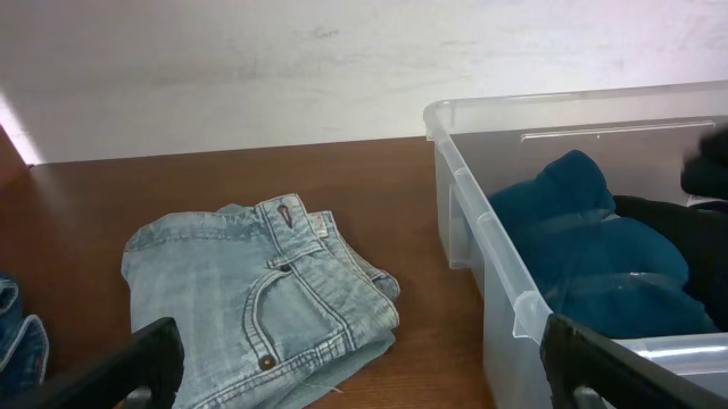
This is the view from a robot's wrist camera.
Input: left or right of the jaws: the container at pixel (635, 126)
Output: Right.
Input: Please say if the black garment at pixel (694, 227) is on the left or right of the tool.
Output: Right.
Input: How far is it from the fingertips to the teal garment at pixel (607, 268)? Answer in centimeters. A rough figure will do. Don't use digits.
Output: Twenty-three centimetres.
